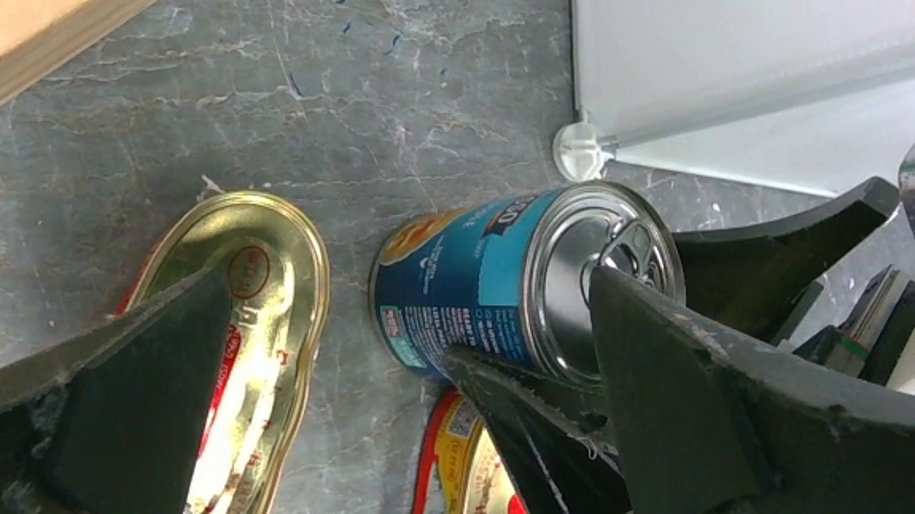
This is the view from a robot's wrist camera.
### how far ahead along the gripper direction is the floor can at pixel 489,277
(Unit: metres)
I'd say 0.041m.

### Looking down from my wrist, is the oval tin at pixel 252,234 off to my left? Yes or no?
Yes

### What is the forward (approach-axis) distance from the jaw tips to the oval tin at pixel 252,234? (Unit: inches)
The oval tin at pixel 252,234: 2.2in.

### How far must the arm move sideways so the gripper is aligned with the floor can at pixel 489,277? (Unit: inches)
1.2in to the right or so.

